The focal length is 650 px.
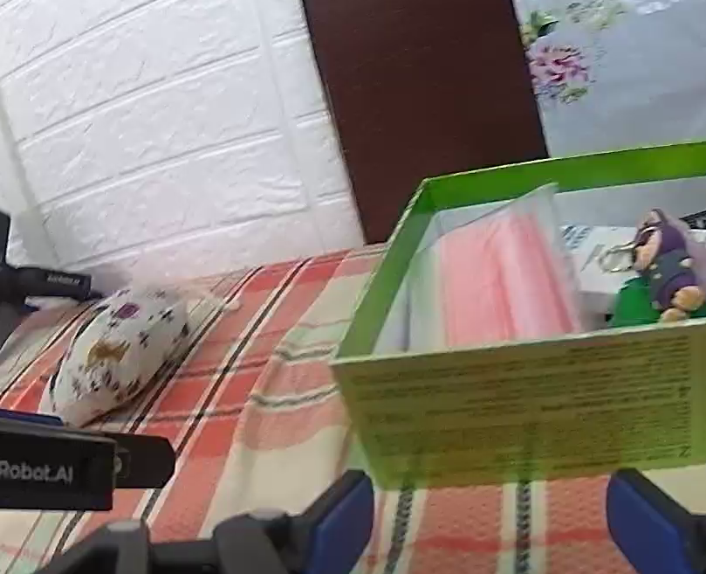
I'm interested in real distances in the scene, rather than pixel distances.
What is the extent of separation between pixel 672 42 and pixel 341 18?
0.855ft

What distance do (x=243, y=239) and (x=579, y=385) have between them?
0.451 m

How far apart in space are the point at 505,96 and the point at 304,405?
0.289 meters

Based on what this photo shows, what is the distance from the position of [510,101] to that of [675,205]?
0.169 m

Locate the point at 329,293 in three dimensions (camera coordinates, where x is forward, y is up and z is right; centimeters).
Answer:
(48.7, -0.4, -1.8)

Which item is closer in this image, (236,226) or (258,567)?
(258,567)

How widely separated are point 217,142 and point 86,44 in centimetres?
17.7

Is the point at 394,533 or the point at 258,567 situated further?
the point at 394,533

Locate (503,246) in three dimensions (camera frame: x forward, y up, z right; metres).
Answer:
(0.299, 0.019, 0.070)

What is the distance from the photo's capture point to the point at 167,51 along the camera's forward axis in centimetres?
55.9

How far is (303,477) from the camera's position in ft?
0.955

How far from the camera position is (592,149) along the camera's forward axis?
482mm

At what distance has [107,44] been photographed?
569mm

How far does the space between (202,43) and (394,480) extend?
0.439 metres

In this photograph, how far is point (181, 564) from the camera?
0.287 feet

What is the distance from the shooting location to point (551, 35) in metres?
0.451

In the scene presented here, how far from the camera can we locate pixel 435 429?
0.803ft

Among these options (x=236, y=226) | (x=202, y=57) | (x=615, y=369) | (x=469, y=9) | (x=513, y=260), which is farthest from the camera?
(x=236, y=226)

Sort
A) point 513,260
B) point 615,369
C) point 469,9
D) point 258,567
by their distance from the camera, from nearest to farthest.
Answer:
point 258,567
point 615,369
point 513,260
point 469,9

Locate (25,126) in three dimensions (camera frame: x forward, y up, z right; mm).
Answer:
(626, 173, -360)

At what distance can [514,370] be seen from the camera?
221 mm

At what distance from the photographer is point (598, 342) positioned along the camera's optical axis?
8.15 inches

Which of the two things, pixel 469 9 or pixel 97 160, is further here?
pixel 97 160
